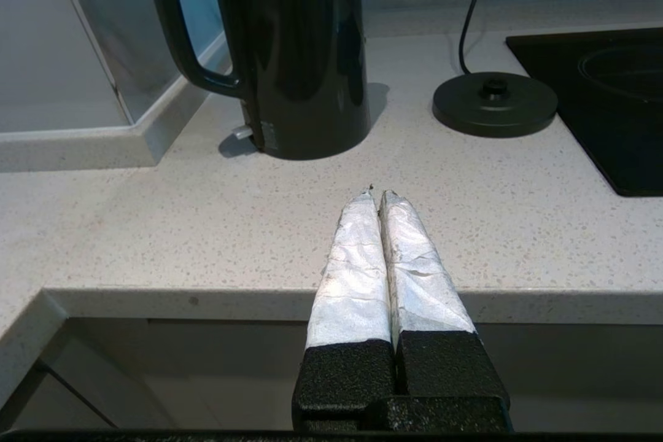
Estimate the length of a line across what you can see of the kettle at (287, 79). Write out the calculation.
Real span ~ 16.7 cm
Opposite edges: (188, 79), (366, 79)
Apparent span = 366 - 188 = 178 px
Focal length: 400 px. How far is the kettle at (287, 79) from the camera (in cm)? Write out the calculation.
Distance from the camera = focal length * real span / apparent span = 400 * 16.7 / 178 = 37.5 cm
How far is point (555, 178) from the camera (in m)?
0.365
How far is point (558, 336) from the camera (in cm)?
33.2
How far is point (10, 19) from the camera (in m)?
0.364
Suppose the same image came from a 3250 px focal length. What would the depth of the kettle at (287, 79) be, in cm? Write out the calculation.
Distance from the camera = focal length * real span / apparent span = 3250 * 16.7 / 178 = 304.9 cm
